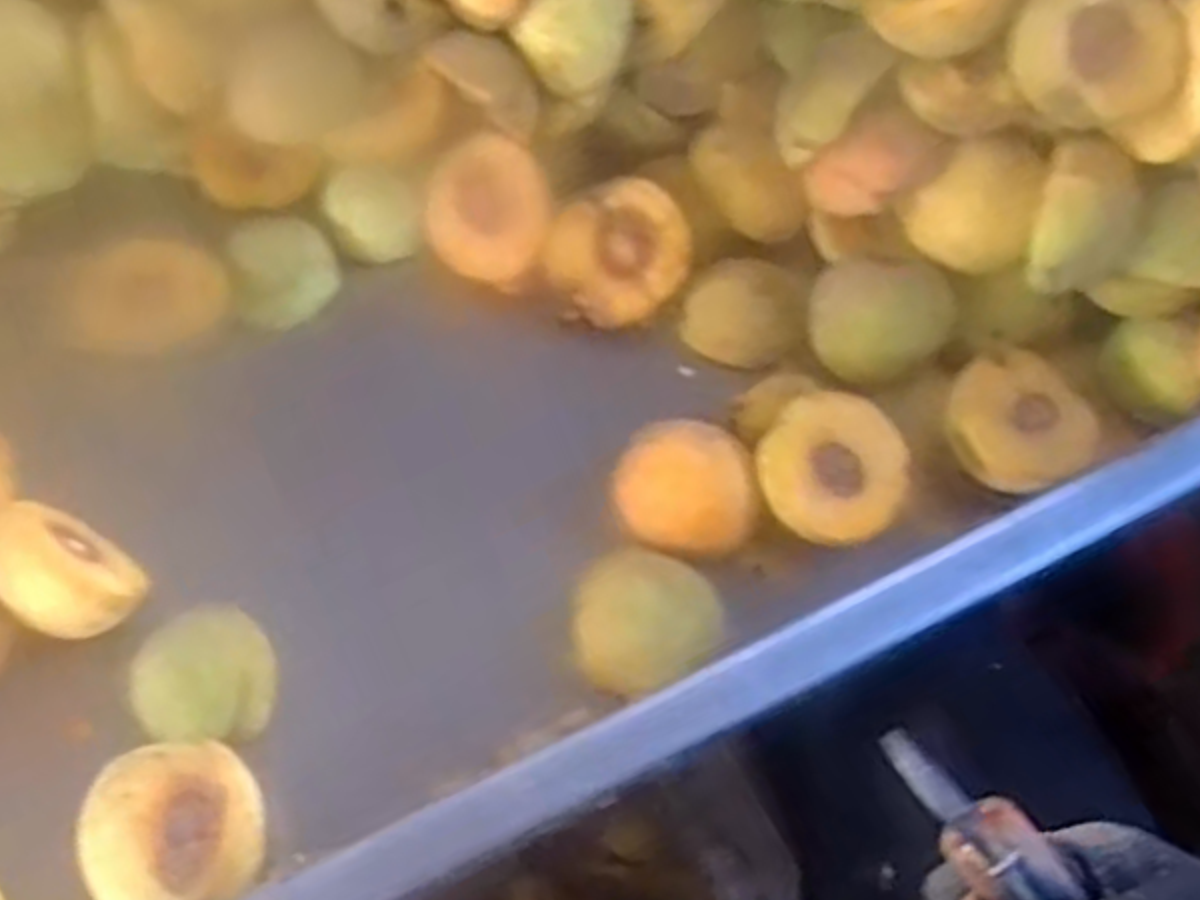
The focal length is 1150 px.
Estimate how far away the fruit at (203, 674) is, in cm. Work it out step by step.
Opposite edges: (127, 677), (279, 677)
Real size ≈ 5.8 cm
Apparent size = 279 - 127 = 152 px
Distance = focal length · real size / apparent size = 1150 · 5.8 / 152 = 43.9 cm
